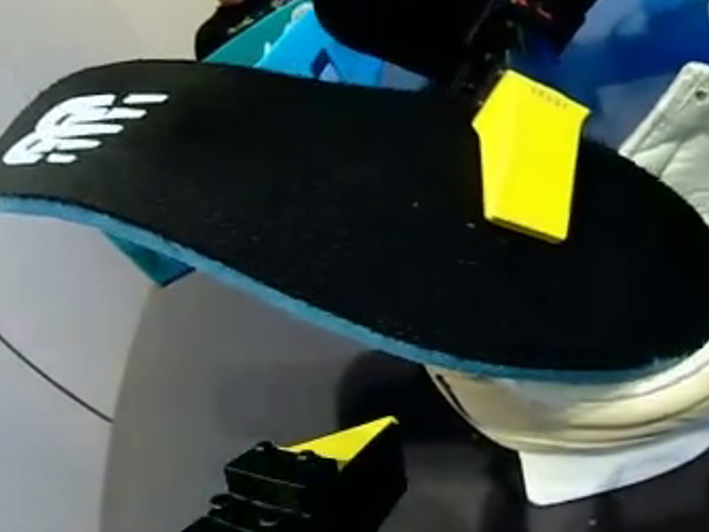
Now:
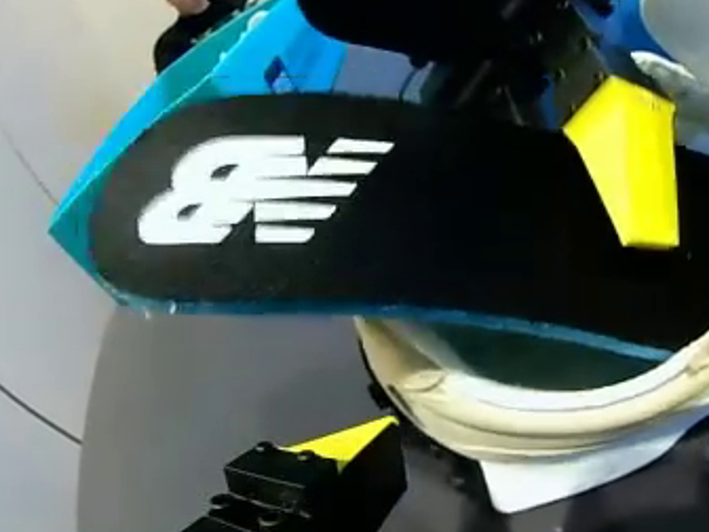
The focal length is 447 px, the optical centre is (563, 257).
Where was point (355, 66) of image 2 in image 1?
hidden
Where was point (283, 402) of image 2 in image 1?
[319, 388]
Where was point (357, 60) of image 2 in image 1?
hidden
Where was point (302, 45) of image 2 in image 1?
hidden
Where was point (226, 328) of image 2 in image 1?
[264, 313]
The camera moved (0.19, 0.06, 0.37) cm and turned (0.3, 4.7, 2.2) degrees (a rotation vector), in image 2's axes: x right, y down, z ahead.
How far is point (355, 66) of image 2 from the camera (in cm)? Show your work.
Same point in image 1: hidden, so can't triangulate
Estimated depth: about 50.4 cm
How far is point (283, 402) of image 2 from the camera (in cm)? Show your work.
Same point in image 1: (319, 388)
Lens distortion: too large to triangulate
Estimated depth: about 21.7 cm
